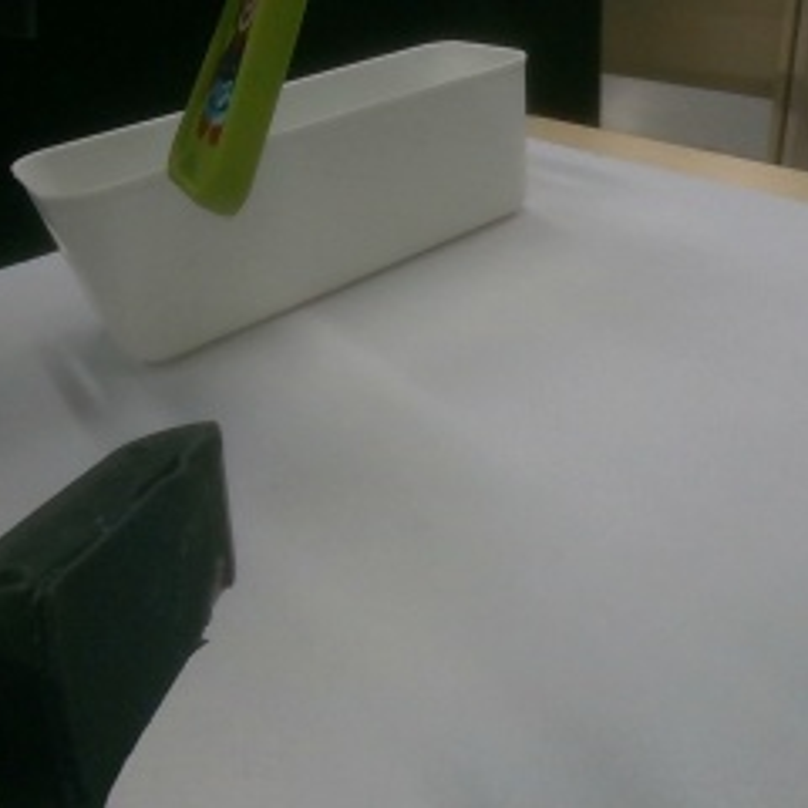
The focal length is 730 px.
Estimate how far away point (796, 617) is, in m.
0.219
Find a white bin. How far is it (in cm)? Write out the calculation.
Position in the image: (392, 159)
Endpoints: (71, 263), (522, 139)
Size in pixels = sqrt((522 - 71)^2 + (263 - 139)^2) = 468 px
True size ≈ 25.8 cm
Distance = focal length * true size / size in pixels = 730 * 25.8 / 468 = 40.2 cm
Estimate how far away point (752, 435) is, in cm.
28.5
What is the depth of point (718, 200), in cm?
46.6
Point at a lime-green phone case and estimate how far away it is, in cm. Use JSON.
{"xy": [220, 143], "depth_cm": 24.6}
